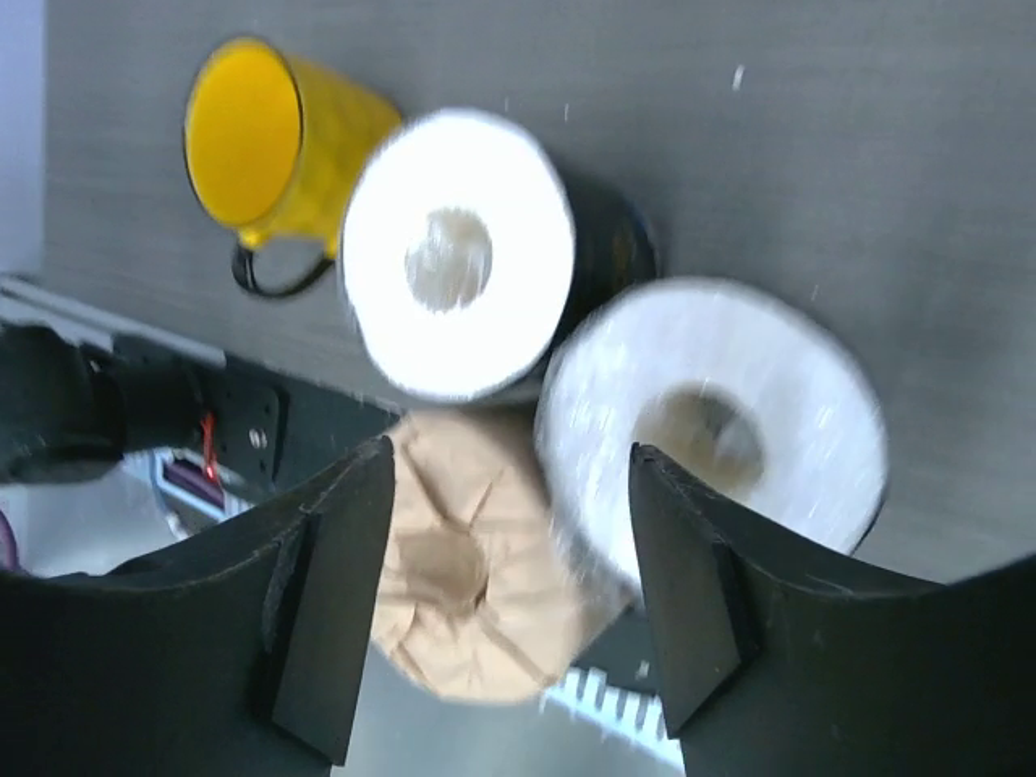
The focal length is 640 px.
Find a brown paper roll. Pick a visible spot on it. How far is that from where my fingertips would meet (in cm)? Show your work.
Where the fingertips would meet: at (508, 464), depth ≈ 14.9 cm
Brown paper roll: at (483, 615), depth ≈ 21.9 cm
Forward = object depth − fingertip depth = 21.9 − 14.9 = 7.0 cm
Right of the fingertips ≈ -1.0 cm
Down from the fingertips ≈ 6.1 cm
Distance = √(forward² + right² + down²) = √(7.0² + (-1.0)² + 6.1²) = 9.3 cm
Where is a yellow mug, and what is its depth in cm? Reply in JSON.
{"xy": [282, 133], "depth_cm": 35.3}
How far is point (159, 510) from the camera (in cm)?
50.4
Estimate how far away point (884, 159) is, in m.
0.245
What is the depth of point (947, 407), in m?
0.242
